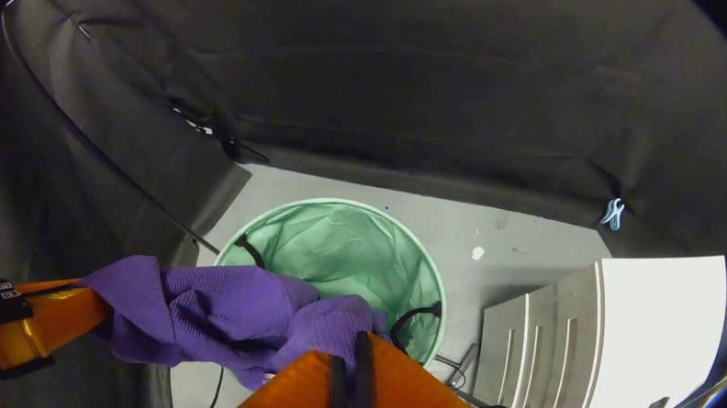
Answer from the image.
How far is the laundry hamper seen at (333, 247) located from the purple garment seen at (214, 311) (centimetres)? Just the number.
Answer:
45.7
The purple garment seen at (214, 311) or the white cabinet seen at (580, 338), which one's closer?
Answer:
purple garment
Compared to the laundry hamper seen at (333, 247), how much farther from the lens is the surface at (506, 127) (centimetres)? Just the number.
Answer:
12.8
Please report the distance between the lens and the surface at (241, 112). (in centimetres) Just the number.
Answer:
83.4
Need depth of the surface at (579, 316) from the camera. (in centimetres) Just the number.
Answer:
33.7
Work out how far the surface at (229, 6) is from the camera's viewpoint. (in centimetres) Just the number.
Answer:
45.7
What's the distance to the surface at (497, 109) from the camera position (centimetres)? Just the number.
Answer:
67.9
